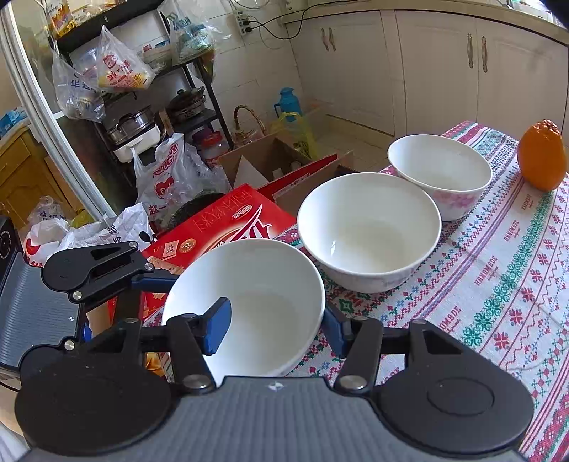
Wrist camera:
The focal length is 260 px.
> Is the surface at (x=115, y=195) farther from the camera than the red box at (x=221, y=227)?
yes
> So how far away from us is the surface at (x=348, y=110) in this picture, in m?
It's 1.393 m away.
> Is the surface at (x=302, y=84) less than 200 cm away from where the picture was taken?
yes
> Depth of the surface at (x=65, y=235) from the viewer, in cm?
68.7 cm.
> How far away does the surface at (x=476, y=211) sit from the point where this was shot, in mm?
Around 224 mm.
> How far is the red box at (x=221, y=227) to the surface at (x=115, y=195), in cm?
About 89.5 cm.
